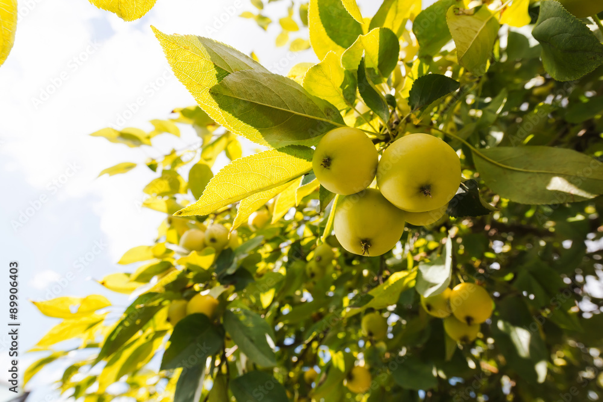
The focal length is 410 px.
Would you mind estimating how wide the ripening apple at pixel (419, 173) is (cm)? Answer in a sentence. To fit around the ripening apple at pixel (419, 173), the fingers should spread 3.9 cm.
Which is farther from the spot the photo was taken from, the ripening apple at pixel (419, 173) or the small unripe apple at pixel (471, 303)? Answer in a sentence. From the camera's viewpoint, the farther of the ripening apple at pixel (419, 173) and the small unripe apple at pixel (471, 303) is the small unripe apple.
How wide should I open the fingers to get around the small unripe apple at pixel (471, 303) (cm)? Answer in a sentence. For the small unripe apple at pixel (471, 303), the width is 3.8 cm.
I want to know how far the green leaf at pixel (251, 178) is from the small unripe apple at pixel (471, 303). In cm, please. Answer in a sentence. Measured in 3D, the distance from the green leaf at pixel (251, 178) to the small unripe apple at pixel (471, 303) is 23.4 cm.
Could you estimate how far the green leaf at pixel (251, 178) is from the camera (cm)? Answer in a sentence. The green leaf at pixel (251, 178) appears at a camera distance of 20.2 cm.
